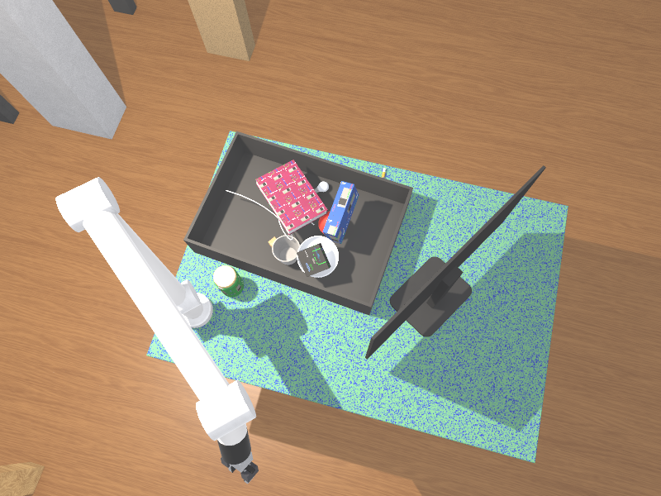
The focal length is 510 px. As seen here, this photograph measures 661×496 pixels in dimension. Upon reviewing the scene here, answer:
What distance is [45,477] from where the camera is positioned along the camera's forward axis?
2.331 meters

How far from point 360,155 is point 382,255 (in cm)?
128.9

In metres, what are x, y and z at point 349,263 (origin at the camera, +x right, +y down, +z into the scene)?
(0.059, 0.049, 1.635)

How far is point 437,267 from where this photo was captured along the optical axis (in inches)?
63.60

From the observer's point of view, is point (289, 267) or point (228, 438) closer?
point (228, 438)

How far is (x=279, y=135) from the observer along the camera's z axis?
9.406ft

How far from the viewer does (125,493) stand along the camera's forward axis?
2.301 m

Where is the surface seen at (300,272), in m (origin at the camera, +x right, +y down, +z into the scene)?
(-0.096, 0.077, 1.630)

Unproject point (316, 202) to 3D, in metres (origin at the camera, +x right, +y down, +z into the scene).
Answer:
(-0.045, -0.142, 1.589)

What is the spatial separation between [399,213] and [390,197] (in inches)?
2.36

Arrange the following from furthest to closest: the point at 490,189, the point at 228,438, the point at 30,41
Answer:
1. the point at 30,41
2. the point at 490,189
3. the point at 228,438

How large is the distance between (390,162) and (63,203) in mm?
2032

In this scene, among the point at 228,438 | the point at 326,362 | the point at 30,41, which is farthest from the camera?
the point at 30,41

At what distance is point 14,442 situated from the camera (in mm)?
2383

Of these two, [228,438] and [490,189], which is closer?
[228,438]

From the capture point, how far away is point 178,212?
273.3cm

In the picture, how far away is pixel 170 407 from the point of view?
241.3 cm

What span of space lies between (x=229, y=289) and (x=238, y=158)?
0.478 metres

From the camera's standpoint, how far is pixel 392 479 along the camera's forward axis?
2.289 meters

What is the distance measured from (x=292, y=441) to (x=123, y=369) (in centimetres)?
88.7

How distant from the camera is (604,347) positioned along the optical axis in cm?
244.7

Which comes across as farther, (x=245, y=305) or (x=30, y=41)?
(x=30, y=41)

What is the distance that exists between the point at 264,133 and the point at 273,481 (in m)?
1.786
